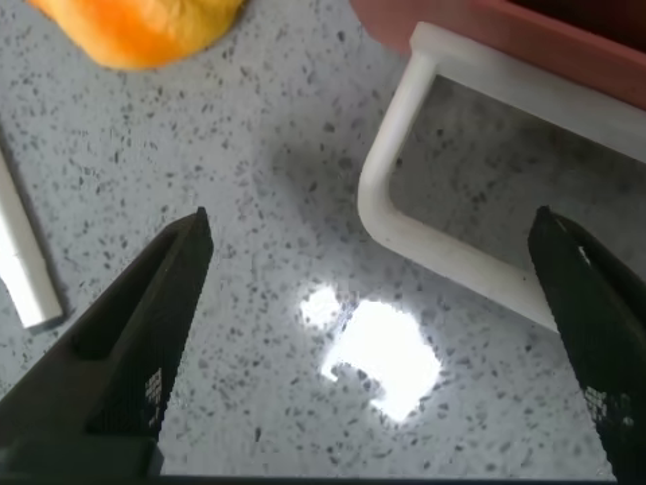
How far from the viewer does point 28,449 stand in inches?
2.54

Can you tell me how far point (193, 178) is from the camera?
0.582 feet

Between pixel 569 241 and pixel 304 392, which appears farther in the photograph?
pixel 304 392

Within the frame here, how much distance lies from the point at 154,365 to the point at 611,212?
0.144 m

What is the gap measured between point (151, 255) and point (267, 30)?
0.101 meters

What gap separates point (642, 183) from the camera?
13.8 cm

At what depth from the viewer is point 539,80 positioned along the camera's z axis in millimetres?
114

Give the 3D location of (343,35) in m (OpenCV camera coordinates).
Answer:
(0.008, -0.073, 0.154)

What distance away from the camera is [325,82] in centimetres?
15.8

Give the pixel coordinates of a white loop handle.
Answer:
[446, 249]

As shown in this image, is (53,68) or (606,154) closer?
(606,154)

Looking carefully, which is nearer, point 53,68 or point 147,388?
point 147,388

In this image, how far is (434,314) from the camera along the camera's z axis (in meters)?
0.162

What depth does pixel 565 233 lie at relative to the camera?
104mm

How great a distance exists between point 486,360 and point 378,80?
0.109m

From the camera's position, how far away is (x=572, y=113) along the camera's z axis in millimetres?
118

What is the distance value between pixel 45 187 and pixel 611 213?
0.226 m

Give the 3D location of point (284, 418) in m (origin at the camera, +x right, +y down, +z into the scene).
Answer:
(-0.016, 0.075, 0.185)
